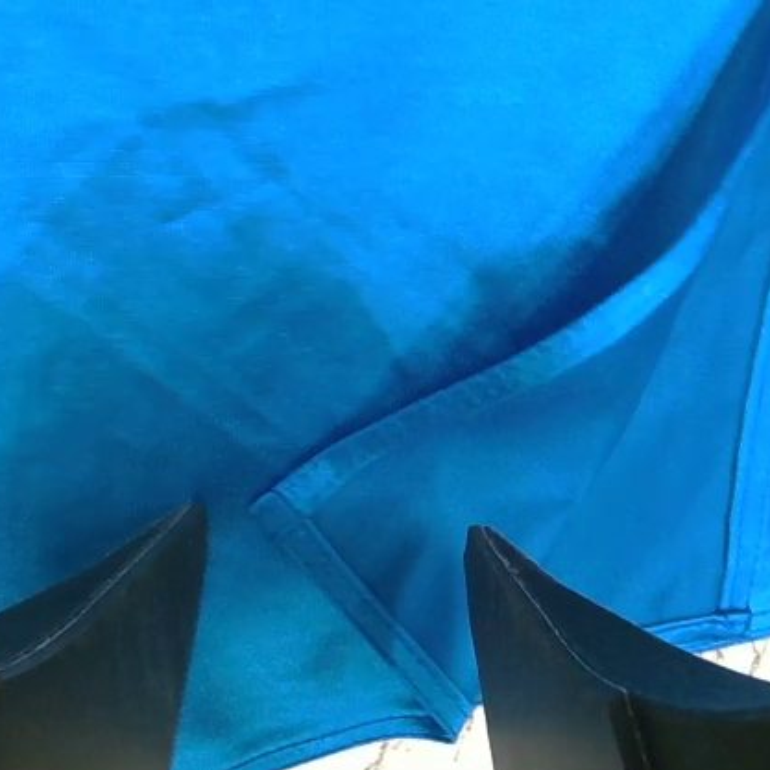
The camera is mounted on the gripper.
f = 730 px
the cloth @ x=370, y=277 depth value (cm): 14.6
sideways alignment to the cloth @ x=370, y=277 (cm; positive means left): -0.7
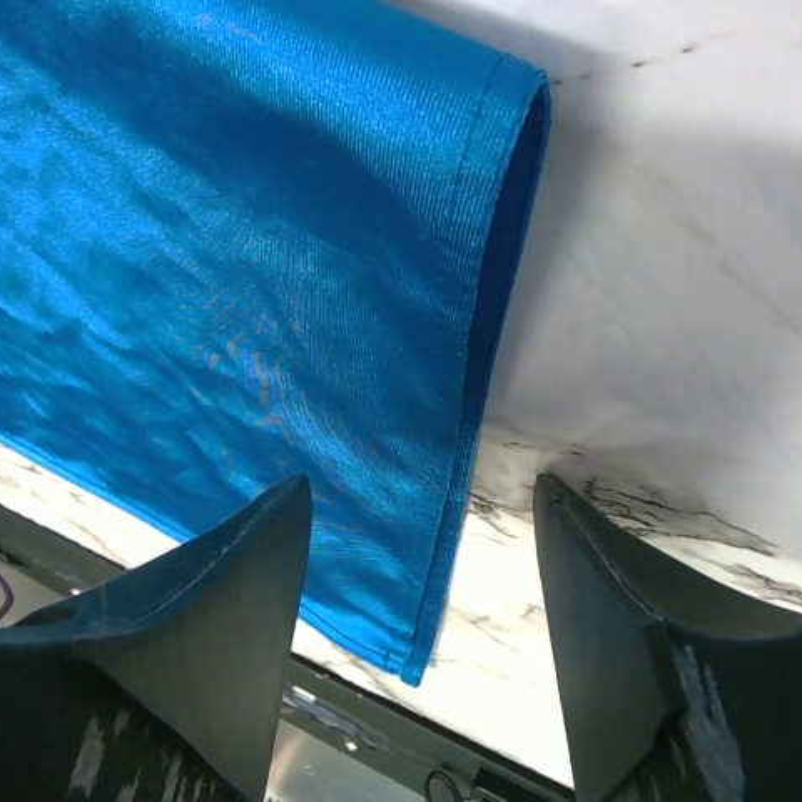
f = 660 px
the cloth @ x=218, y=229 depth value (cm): 13.8
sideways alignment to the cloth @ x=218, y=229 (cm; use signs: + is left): 4.2
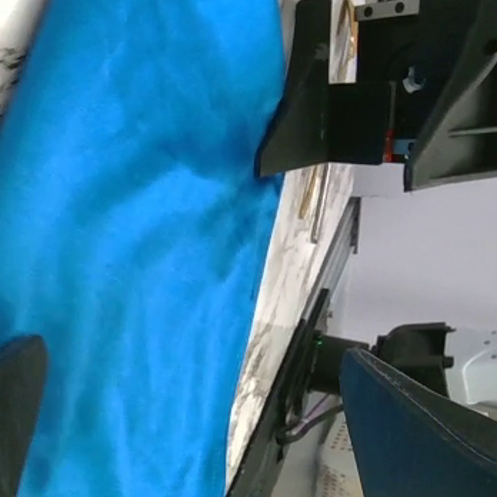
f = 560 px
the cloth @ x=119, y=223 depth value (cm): 18.4
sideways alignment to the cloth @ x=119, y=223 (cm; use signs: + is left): 2.2
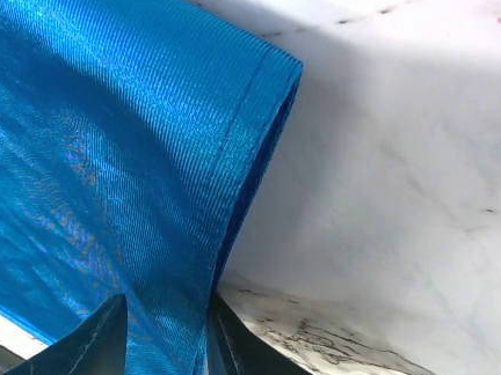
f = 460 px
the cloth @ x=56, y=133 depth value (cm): 12.6
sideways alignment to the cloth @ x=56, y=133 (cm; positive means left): 2.9
